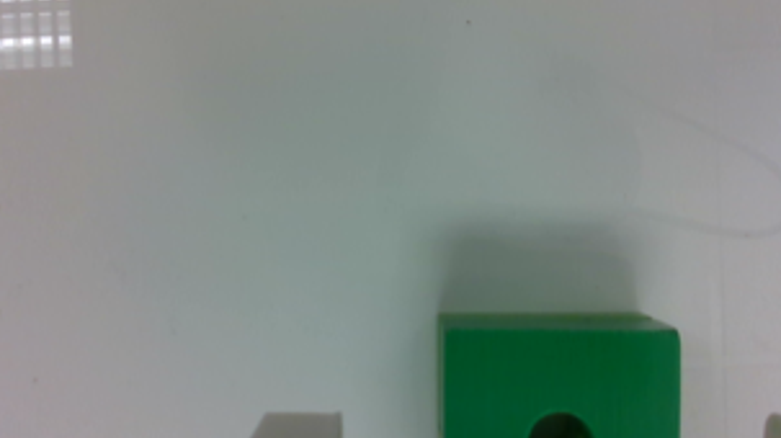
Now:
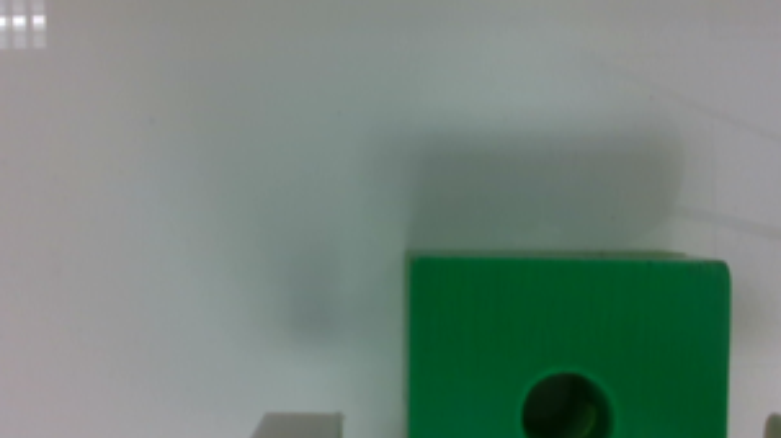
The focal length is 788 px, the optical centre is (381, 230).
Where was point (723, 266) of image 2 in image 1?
[674, 333]
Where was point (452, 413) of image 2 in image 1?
out of view
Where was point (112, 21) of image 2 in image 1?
[212, 144]
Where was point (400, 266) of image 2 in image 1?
[433, 326]
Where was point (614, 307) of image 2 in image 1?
[595, 364]
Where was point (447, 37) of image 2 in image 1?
[467, 151]
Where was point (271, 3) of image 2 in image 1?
[333, 128]
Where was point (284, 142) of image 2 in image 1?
[344, 233]
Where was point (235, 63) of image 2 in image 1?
[306, 173]
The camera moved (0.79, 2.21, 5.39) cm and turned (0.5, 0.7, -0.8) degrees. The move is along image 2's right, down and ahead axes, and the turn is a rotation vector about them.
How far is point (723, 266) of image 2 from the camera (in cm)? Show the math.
Match in image 1: (674, 333)
Lens distortion: small
Without the rotation = (674, 333) rotated by (-0.5, -0.7, 0.8) degrees = (662, 344)
Parallax in y = 344 − 266 = 78 px
Pixels from centre = 344 − 230 = 114 px
Depth = (focal length × move down − pixels from centre × move ahead) / parallax = (788 × 2.21 − 114 × 5.39) / 78 = (1741.48 − 614.46) / 78 = 1127.02 / 78 = 14.4 cm
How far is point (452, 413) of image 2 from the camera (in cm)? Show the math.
Match in image 1: out of view, so can't triangulate
Depth by eye ≈ 15.0 cm
